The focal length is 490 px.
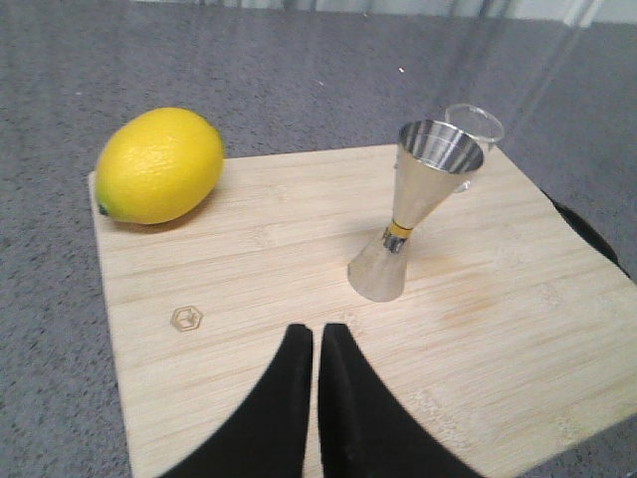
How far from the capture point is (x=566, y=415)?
0.952 ft

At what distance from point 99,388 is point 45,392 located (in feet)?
0.083

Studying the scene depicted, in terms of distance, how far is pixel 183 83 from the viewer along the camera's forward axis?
1.589 ft

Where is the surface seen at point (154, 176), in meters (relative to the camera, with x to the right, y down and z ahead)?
(-0.096, -0.025, 0.288)

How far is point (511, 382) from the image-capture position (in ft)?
0.974

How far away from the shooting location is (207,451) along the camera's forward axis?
6.6 centimetres

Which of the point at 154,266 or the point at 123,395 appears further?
the point at 154,266

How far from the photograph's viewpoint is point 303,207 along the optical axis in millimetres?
371

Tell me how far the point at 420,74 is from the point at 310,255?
369mm

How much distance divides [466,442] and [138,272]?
0.209m

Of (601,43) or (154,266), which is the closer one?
(154,266)

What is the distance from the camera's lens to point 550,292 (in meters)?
0.360

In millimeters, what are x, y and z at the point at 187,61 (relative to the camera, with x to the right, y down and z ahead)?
(-137, -165, 516)

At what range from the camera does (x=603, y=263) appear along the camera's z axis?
39.7 cm

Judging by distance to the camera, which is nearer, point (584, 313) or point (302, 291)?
point (302, 291)

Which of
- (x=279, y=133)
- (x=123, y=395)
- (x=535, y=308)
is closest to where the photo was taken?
(x=123, y=395)

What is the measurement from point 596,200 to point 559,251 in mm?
135

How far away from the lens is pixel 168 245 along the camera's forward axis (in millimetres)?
316

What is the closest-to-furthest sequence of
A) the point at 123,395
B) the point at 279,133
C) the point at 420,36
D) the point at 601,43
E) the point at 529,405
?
the point at 123,395
the point at 529,405
the point at 279,133
the point at 420,36
the point at 601,43

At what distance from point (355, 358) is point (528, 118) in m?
0.571

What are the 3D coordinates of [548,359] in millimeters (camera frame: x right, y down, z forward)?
(146, 90, 315)

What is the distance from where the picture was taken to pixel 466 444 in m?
0.264

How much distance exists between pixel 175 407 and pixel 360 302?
0.421 ft
